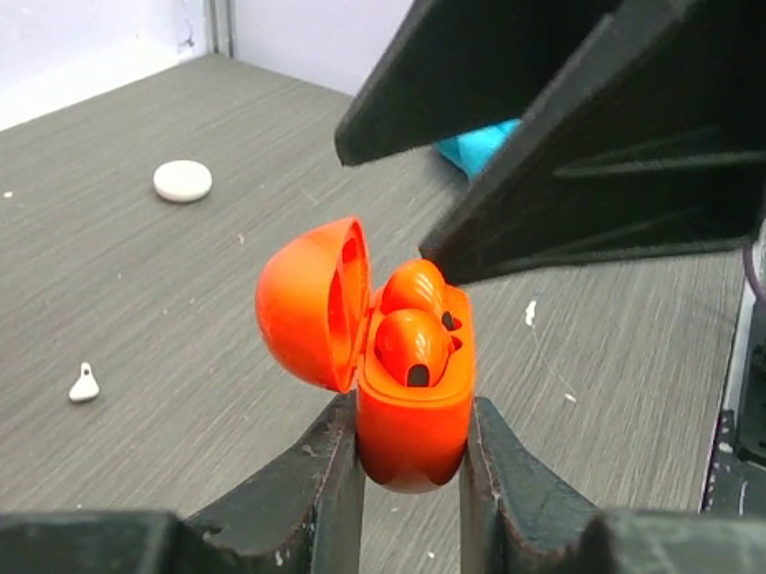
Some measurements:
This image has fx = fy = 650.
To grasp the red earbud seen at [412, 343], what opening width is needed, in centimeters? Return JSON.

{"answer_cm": 1.3}

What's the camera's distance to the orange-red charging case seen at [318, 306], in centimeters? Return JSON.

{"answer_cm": 10.2}

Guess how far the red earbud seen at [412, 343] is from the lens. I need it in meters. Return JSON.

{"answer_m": 0.107}

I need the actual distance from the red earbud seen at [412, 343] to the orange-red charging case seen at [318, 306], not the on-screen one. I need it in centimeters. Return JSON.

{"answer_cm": 1.7}

